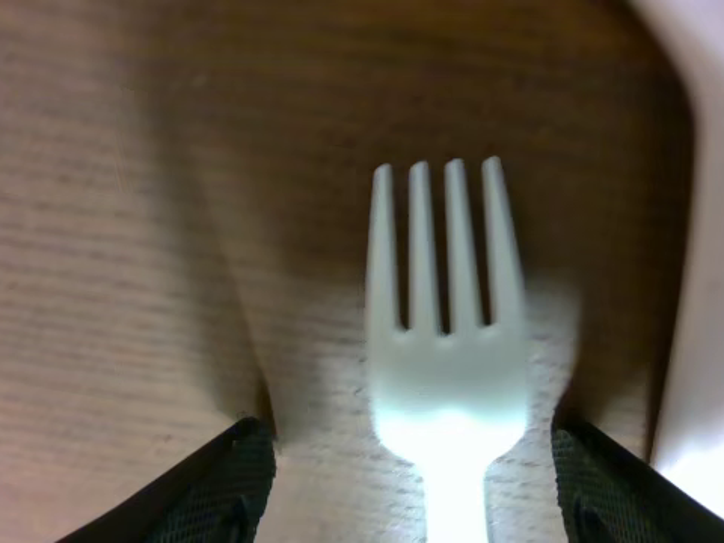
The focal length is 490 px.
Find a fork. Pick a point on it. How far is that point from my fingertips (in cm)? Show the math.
Where the fingertips would meet: pixel (401, 445), depth ≈ 9.5 cm
Fork: pixel (450, 379), depth ≈ 8.5 cm
Forward = object depth − fingertip depth = 8.5 − 9.5 = -1.0 cm
Right of the fingertips ≈ 0.8 cm
Down from the fingertips ≈ -1.5 cm
Straight-line distance = √(forward² + right² + down²) = √((-1.0)² + 0.8² + (-1.5)²) = 2.0 cm
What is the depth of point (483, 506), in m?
0.105
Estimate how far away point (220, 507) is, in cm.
7.4
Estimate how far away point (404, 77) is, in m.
0.066
